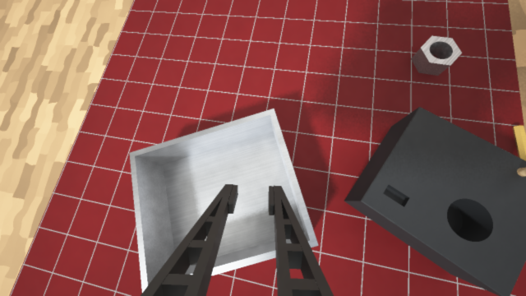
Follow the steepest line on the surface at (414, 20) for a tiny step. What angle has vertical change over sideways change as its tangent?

about 0°

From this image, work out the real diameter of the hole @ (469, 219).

about 0.02 m

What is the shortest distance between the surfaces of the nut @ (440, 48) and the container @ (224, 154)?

about 0.13 m

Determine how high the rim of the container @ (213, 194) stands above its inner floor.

about 0.03 m

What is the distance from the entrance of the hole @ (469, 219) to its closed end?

about 0.02 m

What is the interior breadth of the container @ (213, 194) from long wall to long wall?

about 0.08 m

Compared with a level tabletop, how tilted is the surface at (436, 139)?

about 0°

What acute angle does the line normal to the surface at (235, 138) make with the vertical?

about 88°

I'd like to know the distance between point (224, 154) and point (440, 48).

about 0.20 m

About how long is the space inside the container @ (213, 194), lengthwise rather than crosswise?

about 0.10 m

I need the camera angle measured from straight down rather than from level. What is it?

about 16°

